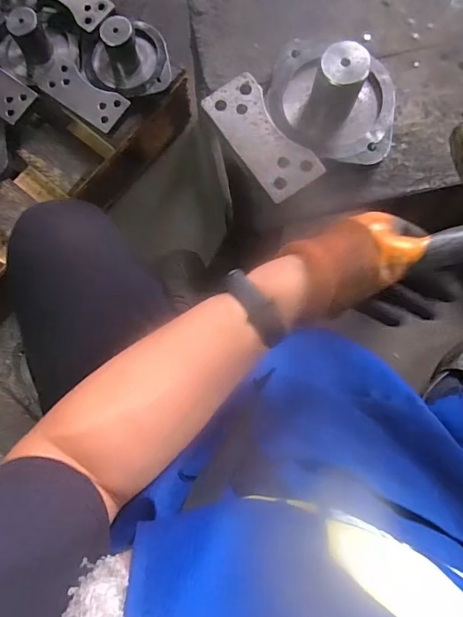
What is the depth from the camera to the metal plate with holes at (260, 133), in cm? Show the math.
Opposite edges: (224, 85), (303, 188)
Actual span parallel to the image plane ≈ 13.8 cm
Apparent span = √((303 - 224)² + (188 - 85)²) = 130 px
Focal length ≈ 420 px
Depth = focal length × actual span / apparent span = 420 × 13.8 / 130 = 44.6 cm
